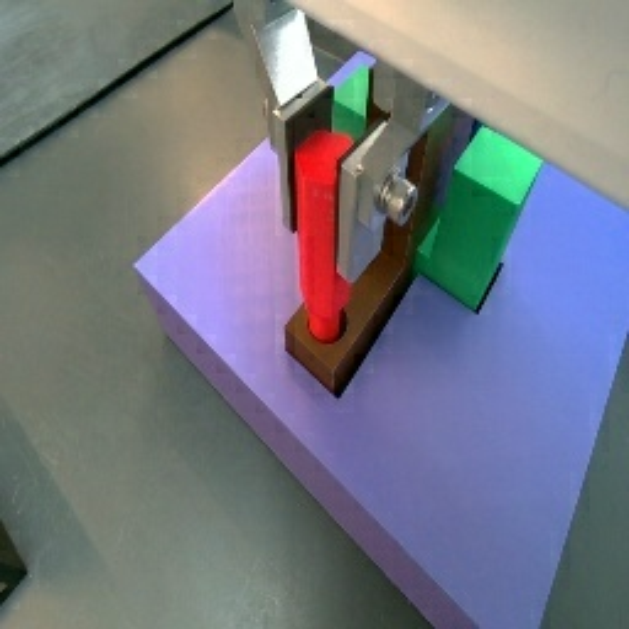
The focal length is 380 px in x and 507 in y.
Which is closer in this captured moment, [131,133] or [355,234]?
[355,234]

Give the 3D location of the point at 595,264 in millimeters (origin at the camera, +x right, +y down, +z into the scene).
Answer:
(161, -21, 211)

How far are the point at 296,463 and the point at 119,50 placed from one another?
386 millimetres

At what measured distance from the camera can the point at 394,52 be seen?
75 mm

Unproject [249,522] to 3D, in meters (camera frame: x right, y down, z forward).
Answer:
(-0.032, 0.085, 0.209)

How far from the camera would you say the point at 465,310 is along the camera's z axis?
200mm

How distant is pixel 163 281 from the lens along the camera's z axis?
215mm

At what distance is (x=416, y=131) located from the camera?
110 mm

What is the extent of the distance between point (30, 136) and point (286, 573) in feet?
1.227

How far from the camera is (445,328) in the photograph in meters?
0.196

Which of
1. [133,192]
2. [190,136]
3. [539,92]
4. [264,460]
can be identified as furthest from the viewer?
[190,136]

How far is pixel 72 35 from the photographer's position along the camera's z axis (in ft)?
1.240

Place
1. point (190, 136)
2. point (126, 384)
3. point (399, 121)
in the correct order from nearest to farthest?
point (399, 121), point (126, 384), point (190, 136)

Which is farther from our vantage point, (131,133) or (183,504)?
(131,133)

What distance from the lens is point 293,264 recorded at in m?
0.218

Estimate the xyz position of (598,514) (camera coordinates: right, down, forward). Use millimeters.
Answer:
(157, 81, 205)

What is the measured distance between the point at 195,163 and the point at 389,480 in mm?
274

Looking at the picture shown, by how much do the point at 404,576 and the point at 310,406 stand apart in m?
0.070

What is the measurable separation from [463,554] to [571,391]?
0.081 metres

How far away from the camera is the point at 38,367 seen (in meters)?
0.255

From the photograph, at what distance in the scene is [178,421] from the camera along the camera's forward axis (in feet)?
0.774

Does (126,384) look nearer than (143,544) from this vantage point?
No

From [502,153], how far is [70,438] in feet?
0.873
